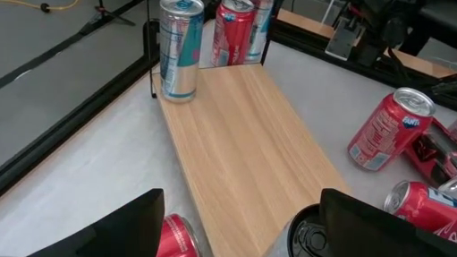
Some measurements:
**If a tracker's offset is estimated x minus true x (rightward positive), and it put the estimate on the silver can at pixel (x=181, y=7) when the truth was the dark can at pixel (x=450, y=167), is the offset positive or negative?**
negative

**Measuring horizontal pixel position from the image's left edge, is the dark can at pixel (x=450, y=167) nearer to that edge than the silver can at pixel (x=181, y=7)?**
no

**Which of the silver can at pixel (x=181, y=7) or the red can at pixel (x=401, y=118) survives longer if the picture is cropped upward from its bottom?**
the silver can

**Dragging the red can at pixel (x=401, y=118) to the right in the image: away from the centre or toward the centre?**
away from the centre

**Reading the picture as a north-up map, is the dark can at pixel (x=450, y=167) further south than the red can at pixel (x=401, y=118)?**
yes

